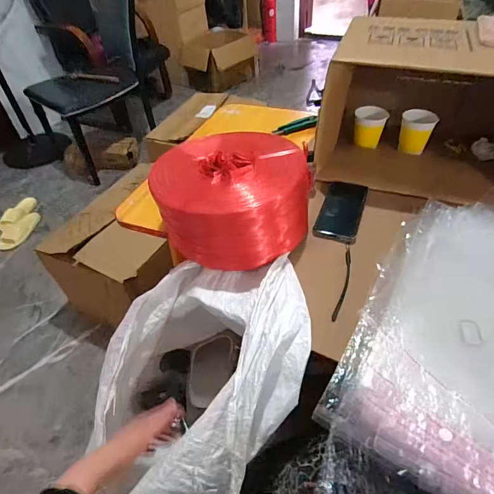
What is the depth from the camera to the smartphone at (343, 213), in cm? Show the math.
Opposite edges: (348, 183), (333, 240)
Real span across the view ~ 11.5 cm
Span in pixels = sqrt((348 - 333)**2 + (240 - 183)**2) = 59 px
Focal length ~ 360 px
Distance from the camera = focal length * real span / span in pixels = 360 * 11.5 / 59 = 70.2 cm
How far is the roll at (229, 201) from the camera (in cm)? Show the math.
Opposite edges: (148, 186), (310, 186)
Real span across the view ~ 29.9 cm
Span in pixels = 310 - 148 = 162 px
Distance from the camera = focal length * real span / span in pixels = 360 * 29.9 / 162 = 66.4 cm
